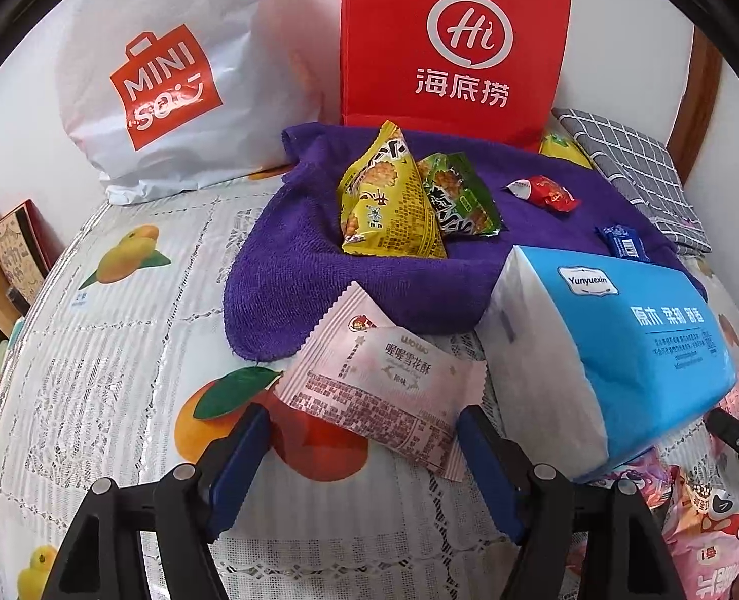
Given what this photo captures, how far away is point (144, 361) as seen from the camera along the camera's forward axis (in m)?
0.127

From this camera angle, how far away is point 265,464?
0.102 metres

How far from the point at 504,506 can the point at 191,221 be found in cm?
25.5

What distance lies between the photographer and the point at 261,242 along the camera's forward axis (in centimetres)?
13.9

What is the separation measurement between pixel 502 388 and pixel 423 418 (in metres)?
0.042

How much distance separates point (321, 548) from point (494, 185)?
11.86 inches

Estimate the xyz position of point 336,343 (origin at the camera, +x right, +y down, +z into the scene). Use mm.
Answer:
(-12, 16, 117)

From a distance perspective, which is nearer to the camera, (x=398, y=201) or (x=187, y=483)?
(x=187, y=483)

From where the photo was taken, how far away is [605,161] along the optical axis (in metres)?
0.279

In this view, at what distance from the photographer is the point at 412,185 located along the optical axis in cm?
15.1

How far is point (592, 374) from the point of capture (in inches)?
2.89

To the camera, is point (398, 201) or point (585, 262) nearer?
point (585, 262)

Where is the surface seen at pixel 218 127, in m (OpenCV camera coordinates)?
(-0.123, -0.147, 0.209)

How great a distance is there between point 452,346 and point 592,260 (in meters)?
0.078

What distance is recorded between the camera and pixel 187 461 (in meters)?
0.098

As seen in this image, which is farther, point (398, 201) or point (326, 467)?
point (398, 201)

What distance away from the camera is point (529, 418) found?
0.334 ft

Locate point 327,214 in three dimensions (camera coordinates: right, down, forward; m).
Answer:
(-0.023, -0.048, 0.169)

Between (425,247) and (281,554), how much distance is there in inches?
5.94

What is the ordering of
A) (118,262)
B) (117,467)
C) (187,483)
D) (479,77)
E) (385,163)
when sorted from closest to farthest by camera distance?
(187,483) < (117,467) < (385,163) < (118,262) < (479,77)

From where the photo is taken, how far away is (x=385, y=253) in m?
0.142

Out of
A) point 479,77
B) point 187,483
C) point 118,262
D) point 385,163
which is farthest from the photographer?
point 479,77

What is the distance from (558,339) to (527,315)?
1.9cm
